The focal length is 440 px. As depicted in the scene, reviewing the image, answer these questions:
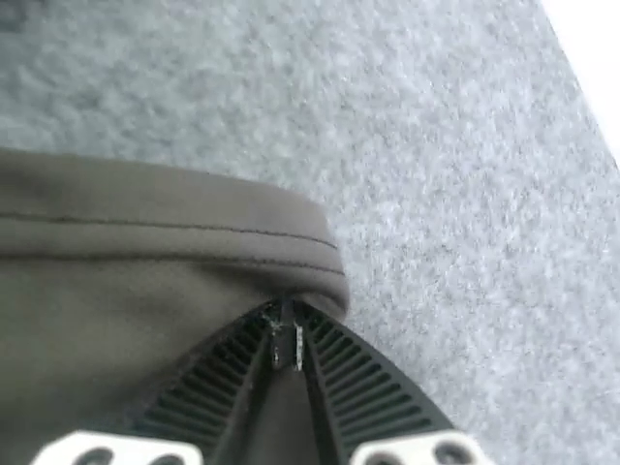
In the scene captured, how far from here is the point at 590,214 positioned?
0.708ft

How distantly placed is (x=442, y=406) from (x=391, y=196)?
0.078 metres

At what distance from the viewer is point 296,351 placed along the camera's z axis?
0.394 feet

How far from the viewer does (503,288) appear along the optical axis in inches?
7.11

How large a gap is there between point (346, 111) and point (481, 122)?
2.75 inches

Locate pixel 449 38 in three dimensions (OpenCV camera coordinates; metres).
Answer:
(0.058, -0.086, 0.194)

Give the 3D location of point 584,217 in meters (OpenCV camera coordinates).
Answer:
(0.129, -0.007, 0.213)

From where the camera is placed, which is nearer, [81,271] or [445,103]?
[81,271]

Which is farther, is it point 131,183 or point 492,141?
point 492,141

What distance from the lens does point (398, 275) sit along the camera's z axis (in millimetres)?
159

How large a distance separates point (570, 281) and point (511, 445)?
78 millimetres

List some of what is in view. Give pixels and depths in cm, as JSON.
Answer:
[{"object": "dark olive shirt", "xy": [126, 271], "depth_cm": 11.2}]

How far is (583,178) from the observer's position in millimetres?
219

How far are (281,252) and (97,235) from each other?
48 mm

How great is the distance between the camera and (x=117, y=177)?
111 millimetres

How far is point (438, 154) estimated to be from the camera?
0.583 feet

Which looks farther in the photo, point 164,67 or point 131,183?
point 164,67

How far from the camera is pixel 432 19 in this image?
7.51 inches
